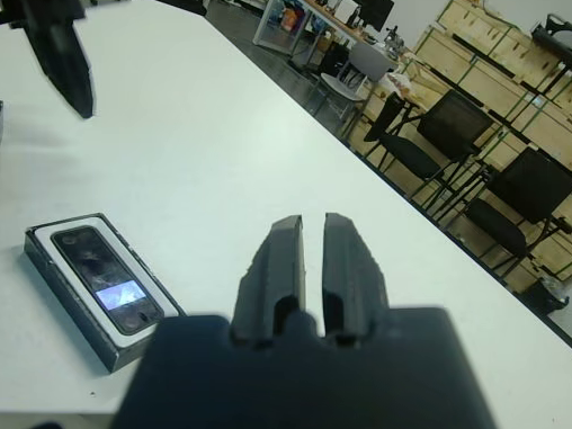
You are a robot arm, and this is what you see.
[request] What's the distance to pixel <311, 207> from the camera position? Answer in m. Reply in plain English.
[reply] Pixel <311, 207> is at a depth of 0.454 m.
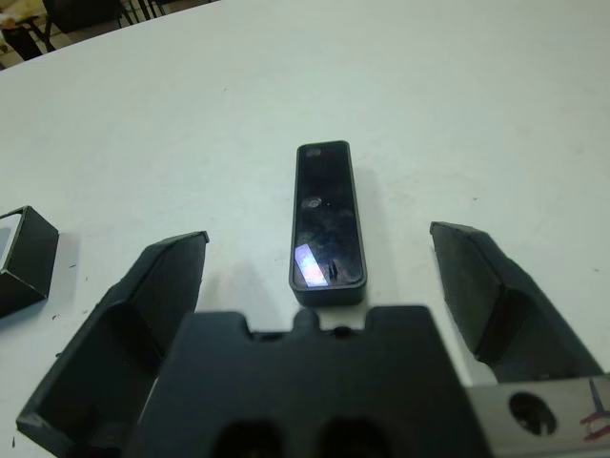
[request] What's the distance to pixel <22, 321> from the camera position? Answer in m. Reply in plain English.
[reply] Pixel <22, 321> is at a depth of 0.119 m.
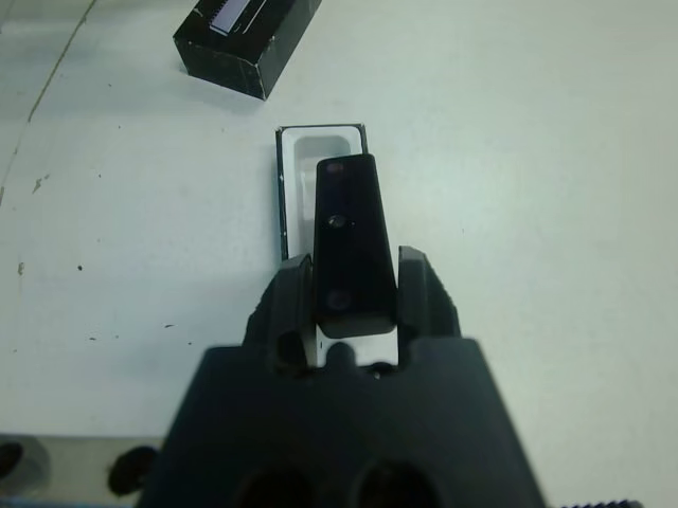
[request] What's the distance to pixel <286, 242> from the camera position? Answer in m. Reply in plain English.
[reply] Pixel <286, 242> is at a depth of 0.151 m.
